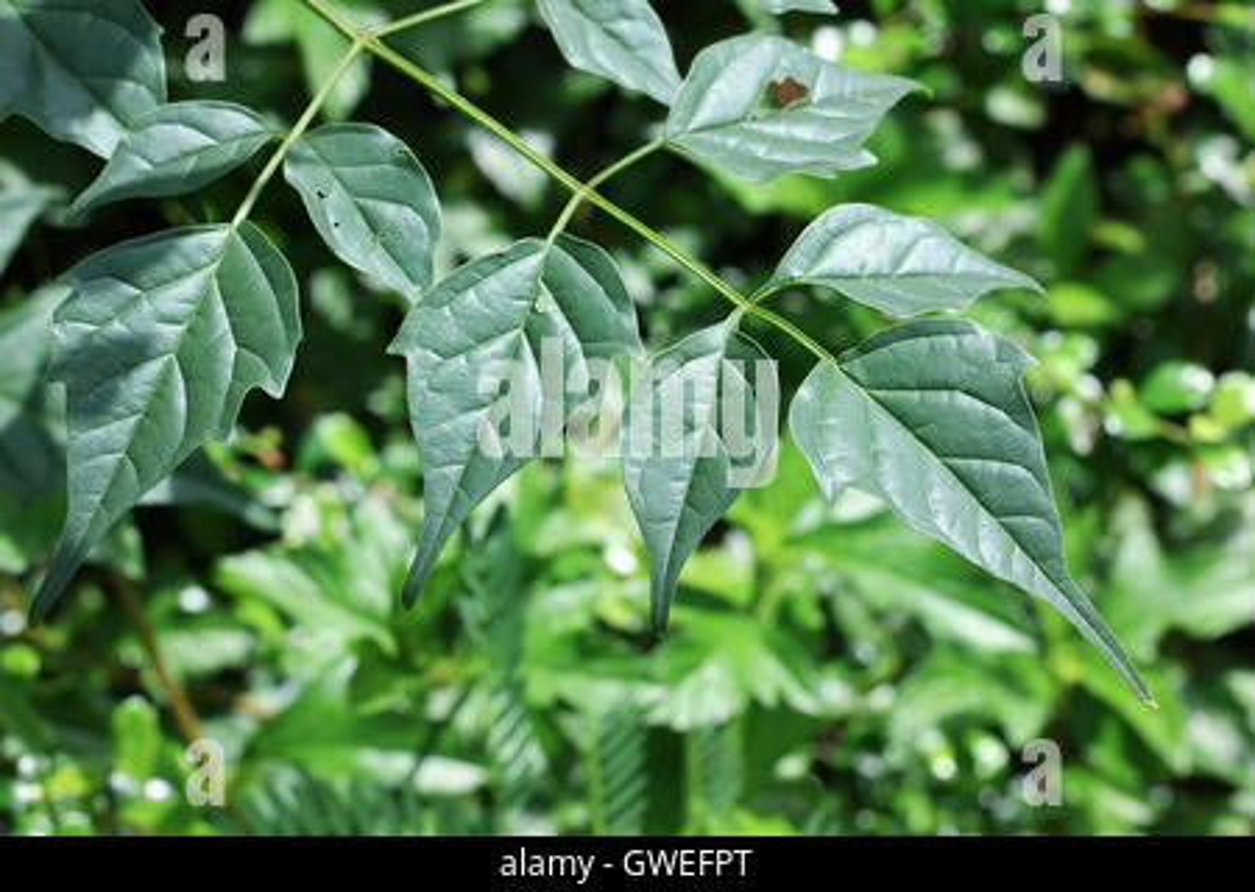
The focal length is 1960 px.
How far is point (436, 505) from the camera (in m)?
0.252
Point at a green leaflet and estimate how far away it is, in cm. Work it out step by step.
Location: (160, 366)
Edges: (32, 617), (246, 224)
Span in the image = sqrt((246 - 32)**2 + (617 - 224)**2) = 447 px
Actual span ~ 6.0 cm
Depth = focal length * actual span / span in the image = 1960 * 6.0 / 447 = 26.3 cm
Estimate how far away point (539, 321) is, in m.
0.270
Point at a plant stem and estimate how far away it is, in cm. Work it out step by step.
Location: (297, 132)
Edges: (232, 227), (363, 37)
Span in the image = sqrt((363 - 232)**2 + (227 - 37)**2) = 231 px
Actual span ~ 3.3 cm
Depth = focal length * actual span / span in the image = 1960 * 3.3 / 231 = 28.0 cm
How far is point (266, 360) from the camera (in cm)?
26.5
